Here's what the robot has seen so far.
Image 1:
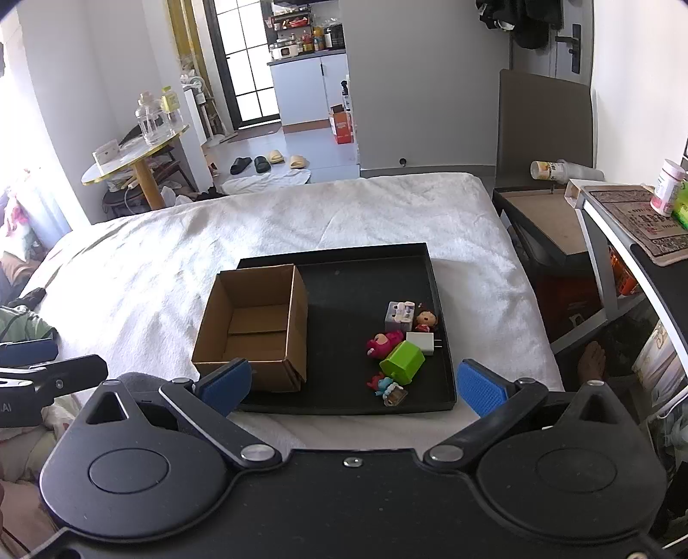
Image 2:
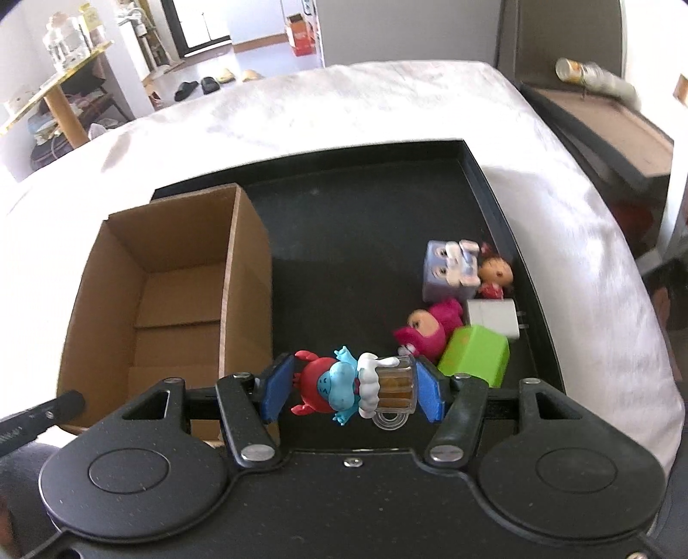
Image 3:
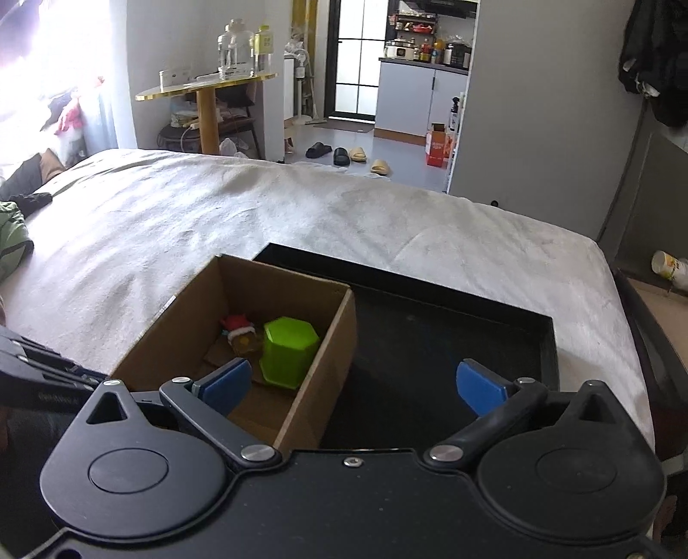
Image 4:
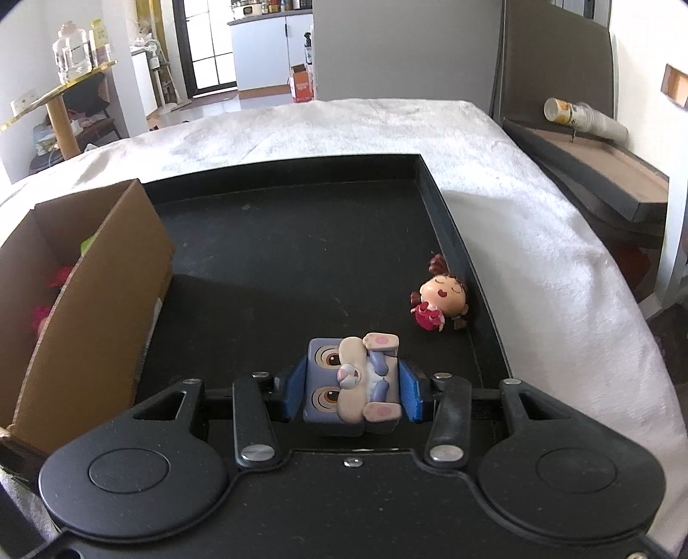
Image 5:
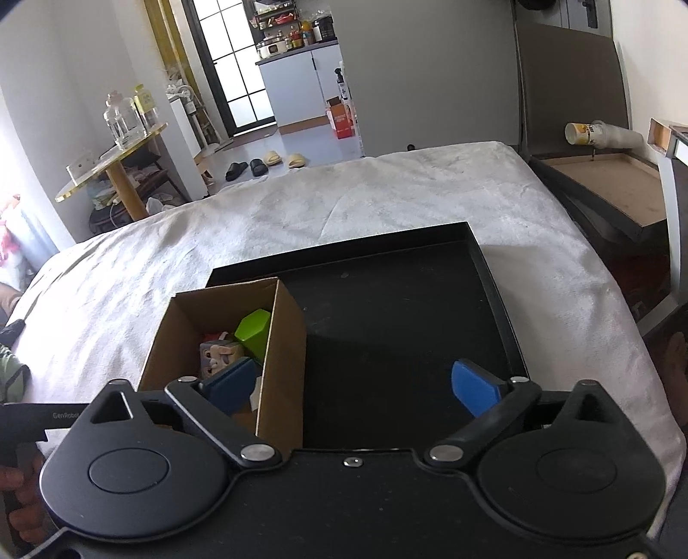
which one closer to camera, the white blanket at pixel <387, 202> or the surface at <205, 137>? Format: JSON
{"estimate": "white blanket at pixel <387, 202>"}

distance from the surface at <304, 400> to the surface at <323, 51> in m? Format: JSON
{"estimate_m": 2.673}

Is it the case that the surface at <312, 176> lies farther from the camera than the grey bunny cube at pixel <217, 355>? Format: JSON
{"estimate": true}

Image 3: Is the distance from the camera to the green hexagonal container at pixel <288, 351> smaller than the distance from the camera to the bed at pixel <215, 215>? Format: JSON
{"estimate": true}

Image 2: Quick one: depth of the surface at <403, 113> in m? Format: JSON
{"estimate_m": 0.455}

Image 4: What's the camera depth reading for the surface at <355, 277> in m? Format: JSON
{"estimate_m": 0.248}

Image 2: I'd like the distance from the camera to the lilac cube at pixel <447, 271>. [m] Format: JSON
{"estimate_m": 0.255}

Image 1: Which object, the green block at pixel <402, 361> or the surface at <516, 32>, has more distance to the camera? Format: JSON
{"estimate": "surface at <516, 32>"}

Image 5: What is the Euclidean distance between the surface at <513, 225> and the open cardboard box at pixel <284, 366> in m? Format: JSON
{"estimate_m": 0.398}

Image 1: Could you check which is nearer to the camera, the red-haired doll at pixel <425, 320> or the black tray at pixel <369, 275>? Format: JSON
{"estimate": "red-haired doll"}

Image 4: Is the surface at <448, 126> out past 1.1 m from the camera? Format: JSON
{"estimate": false}

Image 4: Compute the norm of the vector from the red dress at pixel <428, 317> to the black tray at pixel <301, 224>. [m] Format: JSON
{"estimate_m": 0.154}

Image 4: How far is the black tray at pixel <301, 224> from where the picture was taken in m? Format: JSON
{"estimate_m": 0.293}

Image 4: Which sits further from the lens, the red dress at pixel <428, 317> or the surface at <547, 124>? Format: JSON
{"estimate": "surface at <547, 124>"}

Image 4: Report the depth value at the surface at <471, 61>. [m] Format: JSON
{"estimate_m": 1.213}

